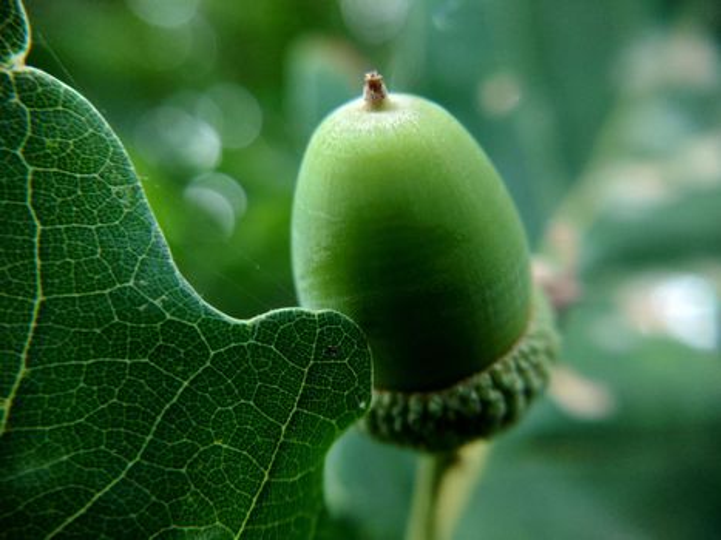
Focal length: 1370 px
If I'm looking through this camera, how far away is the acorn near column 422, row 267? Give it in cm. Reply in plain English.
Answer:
From the viewpoint of this photo, the acorn near column 422, row 267 is 8 cm away.
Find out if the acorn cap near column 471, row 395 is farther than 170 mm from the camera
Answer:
No.
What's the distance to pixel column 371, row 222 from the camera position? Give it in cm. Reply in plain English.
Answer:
The camera is separated from pixel column 371, row 222 by 8 cm.
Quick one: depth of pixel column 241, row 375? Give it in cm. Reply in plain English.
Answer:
From where the picture was taken, pixel column 241, row 375 is about 9 cm away.
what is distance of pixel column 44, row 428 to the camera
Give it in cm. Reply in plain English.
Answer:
Pixel column 44, row 428 appears at a camera distance of 8 cm.
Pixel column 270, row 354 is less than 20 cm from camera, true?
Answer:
Yes.
